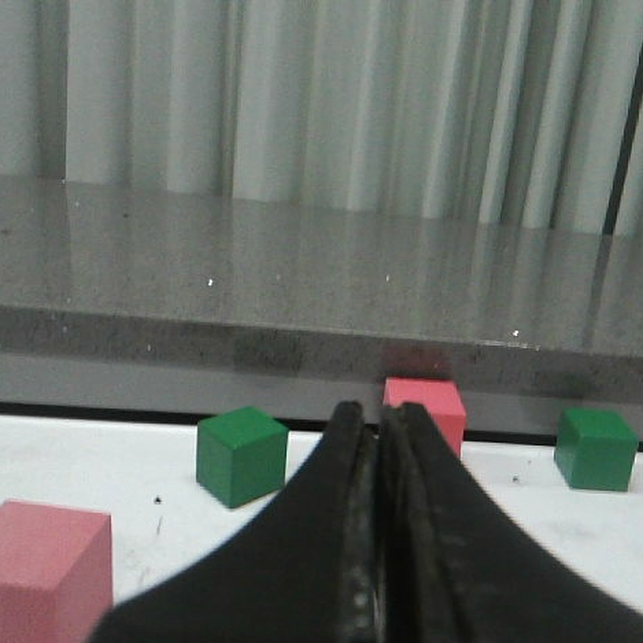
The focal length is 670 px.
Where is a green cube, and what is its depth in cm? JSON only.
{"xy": [241, 444], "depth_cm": 47.0}
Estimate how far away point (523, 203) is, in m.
1.229
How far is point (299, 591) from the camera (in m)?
0.062
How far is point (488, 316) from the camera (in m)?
0.658
